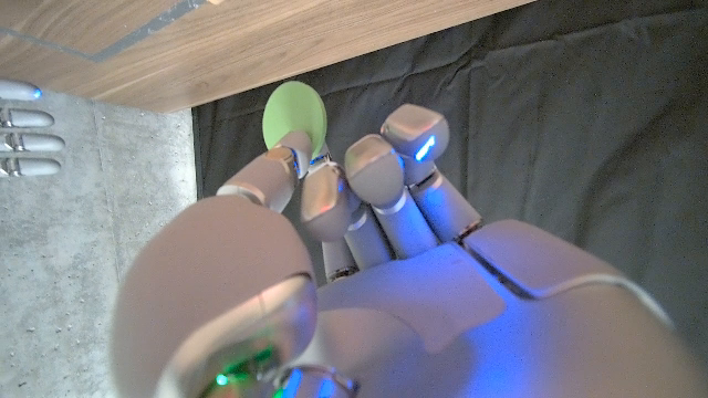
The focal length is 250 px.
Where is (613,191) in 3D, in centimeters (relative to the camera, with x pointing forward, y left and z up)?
(41.1, -44.3, 2.0)

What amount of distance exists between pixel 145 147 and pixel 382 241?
85.7cm

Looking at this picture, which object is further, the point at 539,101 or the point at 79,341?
the point at 79,341

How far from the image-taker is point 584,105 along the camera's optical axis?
40.6 cm

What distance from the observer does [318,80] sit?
56.6 centimetres

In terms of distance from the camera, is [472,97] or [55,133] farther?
[55,133]

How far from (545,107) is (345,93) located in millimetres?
375

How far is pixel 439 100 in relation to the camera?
1.573ft

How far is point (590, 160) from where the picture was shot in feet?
1.362

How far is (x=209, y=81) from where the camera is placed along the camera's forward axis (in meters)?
0.561

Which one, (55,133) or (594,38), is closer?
(594,38)

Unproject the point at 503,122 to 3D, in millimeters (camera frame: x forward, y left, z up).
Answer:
(447, -283, 138)

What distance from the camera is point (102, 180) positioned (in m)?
0.622

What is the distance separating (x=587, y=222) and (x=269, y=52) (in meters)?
0.641

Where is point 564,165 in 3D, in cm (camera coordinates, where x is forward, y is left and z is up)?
(42.8, -37.7, 6.3)

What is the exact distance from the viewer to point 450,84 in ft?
1.540

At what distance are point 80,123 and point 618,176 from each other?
1.112m

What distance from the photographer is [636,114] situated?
386 mm

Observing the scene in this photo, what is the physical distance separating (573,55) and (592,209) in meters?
0.238

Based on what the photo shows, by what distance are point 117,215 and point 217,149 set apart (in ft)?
0.955

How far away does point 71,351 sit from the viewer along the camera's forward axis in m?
0.567
